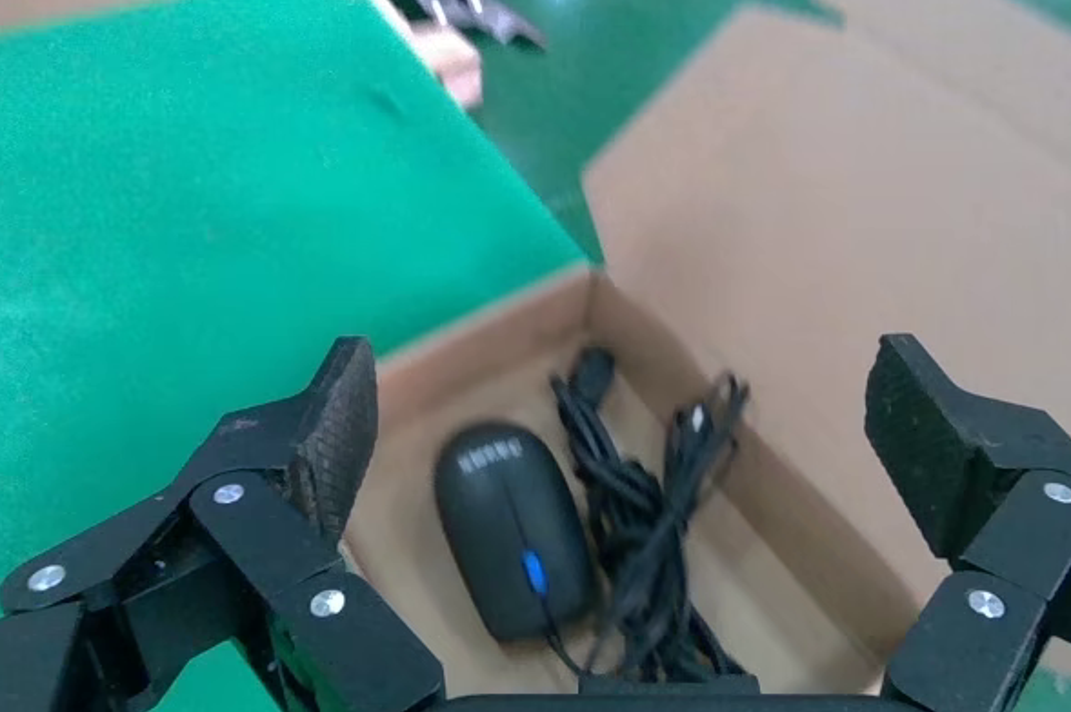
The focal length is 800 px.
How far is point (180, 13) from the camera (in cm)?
60.1
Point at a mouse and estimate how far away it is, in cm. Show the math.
Pixel: (510, 524)
Edges: (471, 428), (556, 630)
Size in the image = sqrt((556 - 471)**2 + (630 - 428)**2) = 219 px
Real size ~ 9.8 cm
Depth = focal length * real size / size in the image = 800 * 9.8 / 219 = 35.8 cm
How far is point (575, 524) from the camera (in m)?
0.36
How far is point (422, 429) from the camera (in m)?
0.41
